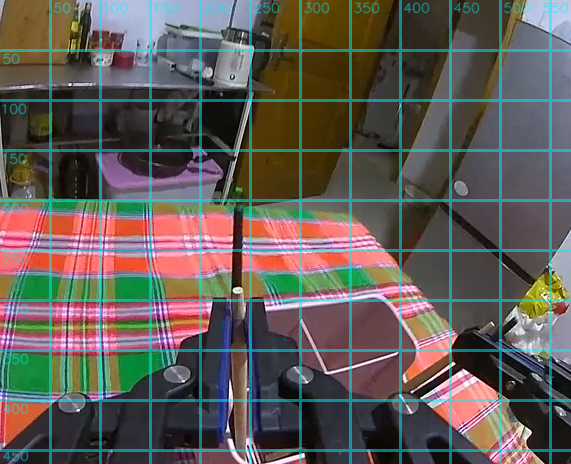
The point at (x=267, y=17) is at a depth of 148.4 centimeters.
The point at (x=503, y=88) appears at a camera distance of 92.0 centimeters.
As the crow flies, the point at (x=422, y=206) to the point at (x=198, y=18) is 224.3 centimeters.
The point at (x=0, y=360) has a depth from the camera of 21.6 centimeters.
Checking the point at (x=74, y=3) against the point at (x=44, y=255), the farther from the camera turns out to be the point at (x=74, y=3).
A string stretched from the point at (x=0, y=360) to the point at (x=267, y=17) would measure 176.7 centimeters.
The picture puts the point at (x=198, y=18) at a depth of 138.5 centimeters.
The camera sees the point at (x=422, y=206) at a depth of 274.6 centimeters.
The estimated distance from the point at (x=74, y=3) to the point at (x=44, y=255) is 123.4 centimeters.
